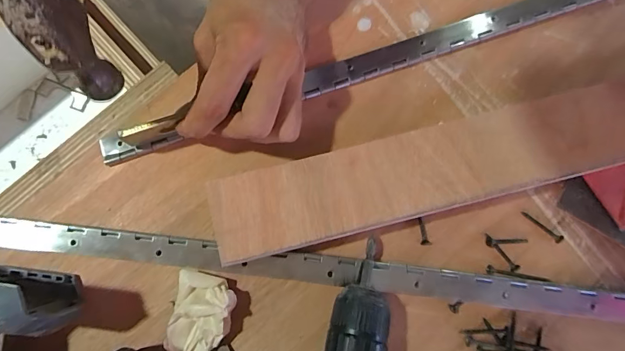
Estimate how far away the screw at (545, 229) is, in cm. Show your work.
Opposite edges: (520, 213), (562, 241)
Real span ≈ 3.8 cm
Apparent span = √((562 − 520)² + (241 − 213)²) = 50 px
Focal length ≈ 380 px
Depth = focal length × real span / apparent span = 380 × 3.8 / 50 = 28.9 cm
